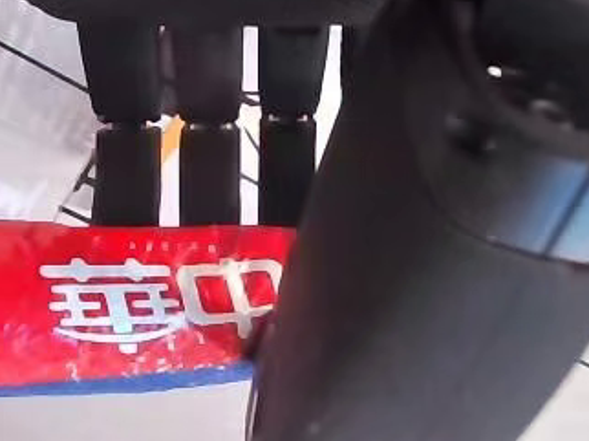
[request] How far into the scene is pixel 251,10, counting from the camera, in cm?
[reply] roughly 6.6 cm
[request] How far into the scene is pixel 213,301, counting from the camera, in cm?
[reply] roughly 10.0 cm
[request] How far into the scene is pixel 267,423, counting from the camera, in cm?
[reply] roughly 8.1 cm
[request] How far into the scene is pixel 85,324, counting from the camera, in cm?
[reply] roughly 8.9 cm
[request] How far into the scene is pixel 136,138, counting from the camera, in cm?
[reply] roughly 13.2 cm
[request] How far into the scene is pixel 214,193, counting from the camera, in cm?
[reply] roughly 13.3 cm
